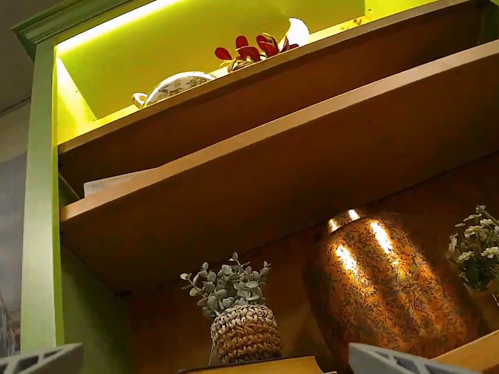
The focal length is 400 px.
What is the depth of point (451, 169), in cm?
76.0
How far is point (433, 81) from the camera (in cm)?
56.3
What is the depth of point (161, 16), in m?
0.961
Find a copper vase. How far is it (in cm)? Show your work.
Pixel: (383, 288)
Opposite edges: (325, 340), (427, 259)
Size in the image = √((427 - 325)² + (340 - 259)²) = 130 px
Real size ≈ 17.7 cm
Depth = focal length × real size / size in the image = 400 × 17.7 / 130 = 54.5 cm
